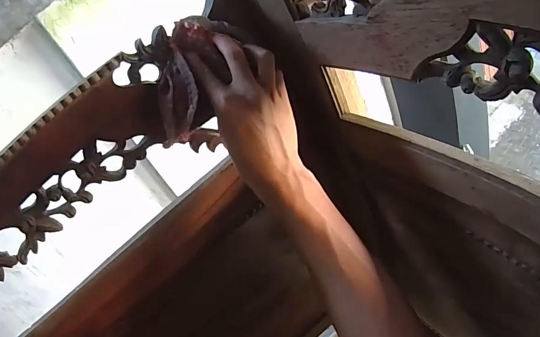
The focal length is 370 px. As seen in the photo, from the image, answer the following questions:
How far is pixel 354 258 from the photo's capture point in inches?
12.01

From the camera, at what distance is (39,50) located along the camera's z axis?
1.237 meters

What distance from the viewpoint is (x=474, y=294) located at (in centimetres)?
38.8

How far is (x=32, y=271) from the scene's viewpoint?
1513mm

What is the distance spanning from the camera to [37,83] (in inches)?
50.09

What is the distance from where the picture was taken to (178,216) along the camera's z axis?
1.469 ft

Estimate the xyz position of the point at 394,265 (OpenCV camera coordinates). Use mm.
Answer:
(202, 145, 542)

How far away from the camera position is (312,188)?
0.346m

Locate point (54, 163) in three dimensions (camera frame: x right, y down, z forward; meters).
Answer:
(-0.225, -0.011, 0.339)

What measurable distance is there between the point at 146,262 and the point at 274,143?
0.236m

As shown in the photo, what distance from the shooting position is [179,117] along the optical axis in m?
0.355

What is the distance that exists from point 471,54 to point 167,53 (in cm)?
29.8

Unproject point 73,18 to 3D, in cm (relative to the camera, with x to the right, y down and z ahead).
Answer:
(-71.8, -61.5, 118.9)

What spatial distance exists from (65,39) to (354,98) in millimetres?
1164

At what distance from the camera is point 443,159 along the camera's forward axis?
0.321 meters

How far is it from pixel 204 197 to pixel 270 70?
189 millimetres
